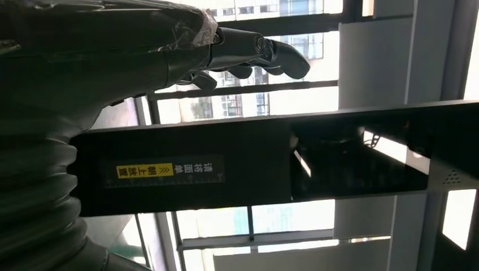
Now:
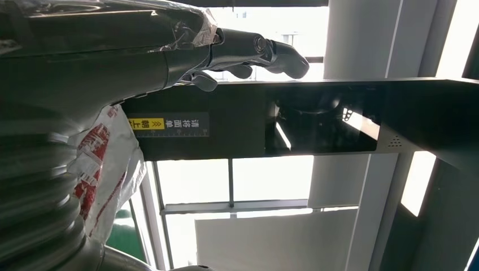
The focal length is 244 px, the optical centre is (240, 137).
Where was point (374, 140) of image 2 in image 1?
[425, 175]
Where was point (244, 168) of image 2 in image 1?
hidden
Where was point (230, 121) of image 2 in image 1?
[248, 163]
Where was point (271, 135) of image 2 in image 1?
[297, 177]
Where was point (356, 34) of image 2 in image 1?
[370, 55]
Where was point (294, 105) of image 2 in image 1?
[323, 141]
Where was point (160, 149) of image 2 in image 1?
[169, 198]
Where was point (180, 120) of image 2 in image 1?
[191, 164]
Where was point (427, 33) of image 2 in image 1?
[446, 48]
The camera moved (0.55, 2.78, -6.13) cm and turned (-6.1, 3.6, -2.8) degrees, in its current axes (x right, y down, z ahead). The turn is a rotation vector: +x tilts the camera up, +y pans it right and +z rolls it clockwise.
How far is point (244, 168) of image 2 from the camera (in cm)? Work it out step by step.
Match in image 1: hidden, so can't triangulate
Estimated depth ≈ 275.4 cm
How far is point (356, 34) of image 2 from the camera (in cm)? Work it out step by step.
Match in image 1: (370, 55)
Lens distortion: small
With the camera's turn undone = (370, 55) rotated by (6.1, -3.6, 2.8) degrees = (360, 34)
Disparity in x = 360 − 356 = 4 px, too small to triangulate
Estimated depth ≈ 219.8 cm
